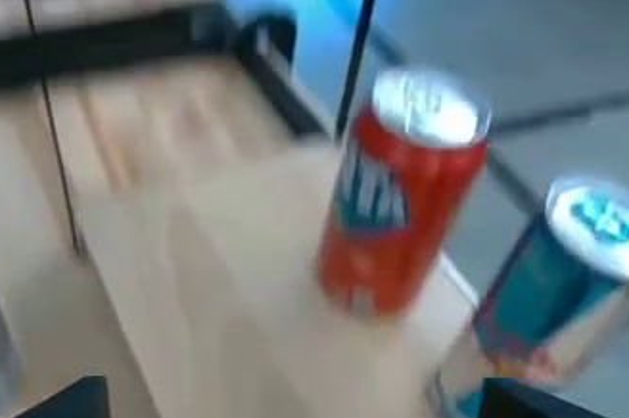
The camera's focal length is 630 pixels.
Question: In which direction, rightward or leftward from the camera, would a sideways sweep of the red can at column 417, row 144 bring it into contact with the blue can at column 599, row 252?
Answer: rightward

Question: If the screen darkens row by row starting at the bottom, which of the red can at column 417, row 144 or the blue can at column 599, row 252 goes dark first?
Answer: the blue can

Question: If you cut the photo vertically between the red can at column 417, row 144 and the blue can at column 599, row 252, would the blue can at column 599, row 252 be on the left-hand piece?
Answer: no

